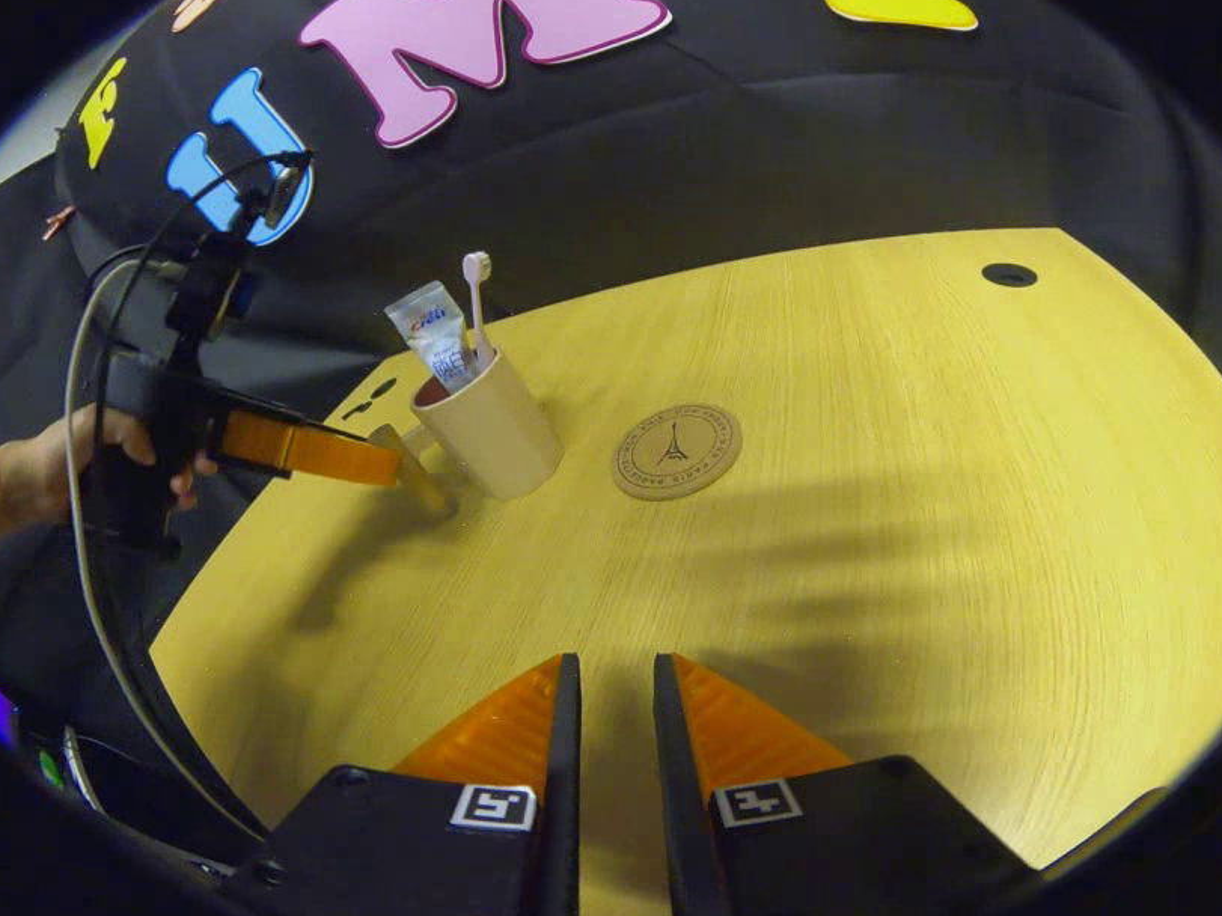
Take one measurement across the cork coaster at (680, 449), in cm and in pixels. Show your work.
Real span ~ 9.1 cm
Edge pixels: (614, 472), (740, 431)
Apparent span = sqrt((740 - 614)**2 + (472 - 431)**2) = 133 px
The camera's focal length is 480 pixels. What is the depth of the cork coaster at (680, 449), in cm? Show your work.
Depth = focal length * real span / apparent span = 480 * 9.1 / 133 = 32.8 cm
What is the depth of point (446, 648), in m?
0.266
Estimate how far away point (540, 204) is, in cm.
50.7
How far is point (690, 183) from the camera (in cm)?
44.9
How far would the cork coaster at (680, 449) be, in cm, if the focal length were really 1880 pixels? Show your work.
Depth = focal length * real span / apparent span = 1880 * 9.1 / 133 = 128.6 cm
